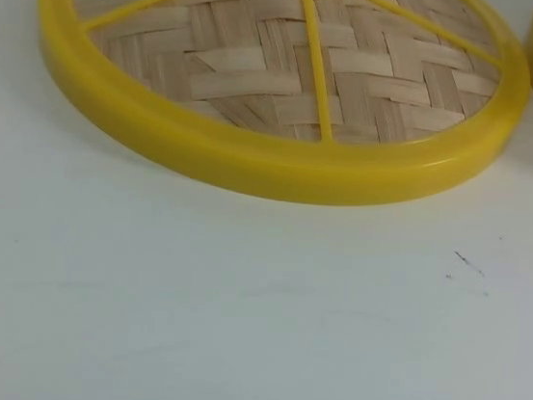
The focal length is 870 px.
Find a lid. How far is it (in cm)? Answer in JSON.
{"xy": [296, 65], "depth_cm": 34.5}
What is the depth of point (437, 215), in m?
0.34
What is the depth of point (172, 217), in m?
0.31
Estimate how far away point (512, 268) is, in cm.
32.4
